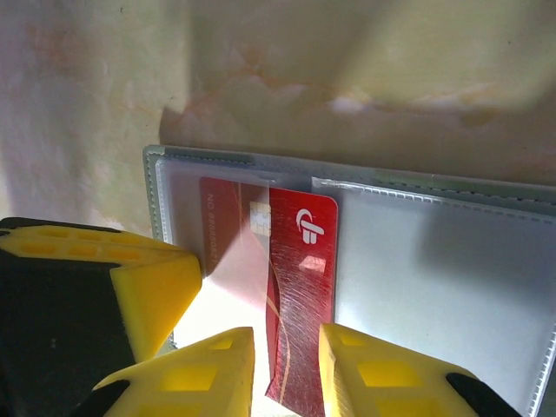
Please determine how far apart the red credit card located at 304,287 and the spot at pixel 10,118 are. A rough figure will do. 25 cm
the spot at pixel 471,366 vs the red credit card located at 304,287, which is further away the red credit card located at 304,287
What's the range from the camera to the spot at pixel 10,118? A rough figure will do. 24 cm
Report the depth value at the spot at pixel 143,85. A rough figure will do. 14 cm
